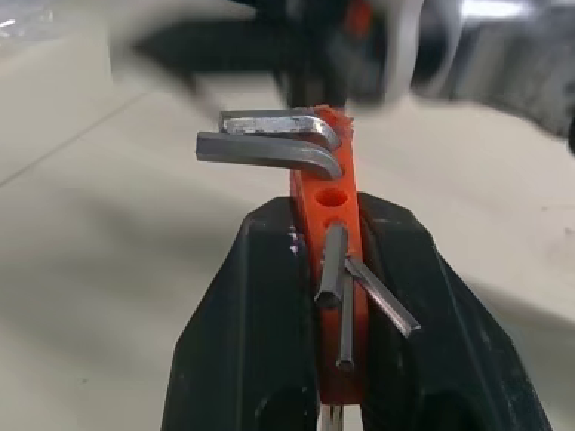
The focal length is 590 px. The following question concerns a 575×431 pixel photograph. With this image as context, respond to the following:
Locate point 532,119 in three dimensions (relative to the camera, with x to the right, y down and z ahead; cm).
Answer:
(11.9, -4.7, 28.6)

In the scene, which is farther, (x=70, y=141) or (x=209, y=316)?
(x=70, y=141)

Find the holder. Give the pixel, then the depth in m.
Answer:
(325, 200), 0.086 m

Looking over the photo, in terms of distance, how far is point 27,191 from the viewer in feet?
1.129

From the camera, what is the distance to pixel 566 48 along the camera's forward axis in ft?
0.844

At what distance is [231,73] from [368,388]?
0.604 ft

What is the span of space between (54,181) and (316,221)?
1.031 feet

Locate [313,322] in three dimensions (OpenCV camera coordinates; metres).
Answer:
(0.003, 0.012, 0.066)

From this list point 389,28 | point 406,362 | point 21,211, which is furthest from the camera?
point 21,211

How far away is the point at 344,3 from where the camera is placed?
0.221 meters

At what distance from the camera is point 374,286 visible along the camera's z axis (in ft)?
0.230

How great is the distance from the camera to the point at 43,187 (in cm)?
35.1

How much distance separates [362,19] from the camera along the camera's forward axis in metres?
0.222

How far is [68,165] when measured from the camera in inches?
14.72

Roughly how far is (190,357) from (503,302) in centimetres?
33.3

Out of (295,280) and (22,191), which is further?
(22,191)

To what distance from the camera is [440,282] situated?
0.071 m
